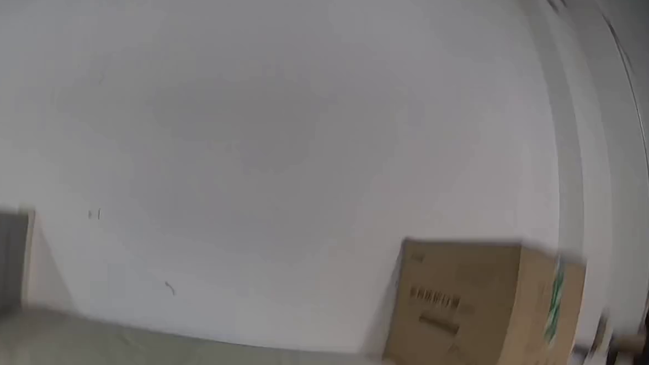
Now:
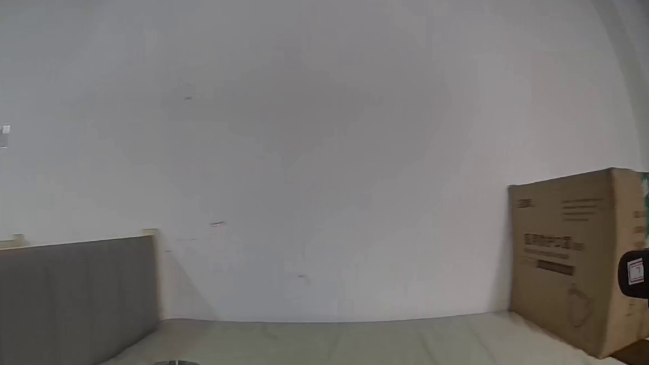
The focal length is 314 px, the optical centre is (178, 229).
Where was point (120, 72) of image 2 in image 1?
[43, 42]
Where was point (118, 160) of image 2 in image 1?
[14, 130]
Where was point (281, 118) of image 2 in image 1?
[184, 125]
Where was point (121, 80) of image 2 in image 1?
[42, 50]
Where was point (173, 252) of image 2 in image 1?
[45, 236]
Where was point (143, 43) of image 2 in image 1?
[75, 18]
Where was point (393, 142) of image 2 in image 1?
[292, 173]
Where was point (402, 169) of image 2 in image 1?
[294, 202]
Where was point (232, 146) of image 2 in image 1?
[127, 140]
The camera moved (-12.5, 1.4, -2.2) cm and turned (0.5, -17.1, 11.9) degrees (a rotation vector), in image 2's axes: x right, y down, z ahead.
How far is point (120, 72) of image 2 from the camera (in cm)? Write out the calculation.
In image 1: (43, 42)
Lens distortion: too large to triangulate
Depth ≈ 140.5 cm
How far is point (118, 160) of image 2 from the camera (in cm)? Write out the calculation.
In image 1: (14, 130)
Lens distortion: too large to triangulate
Depth ≈ 141.6 cm
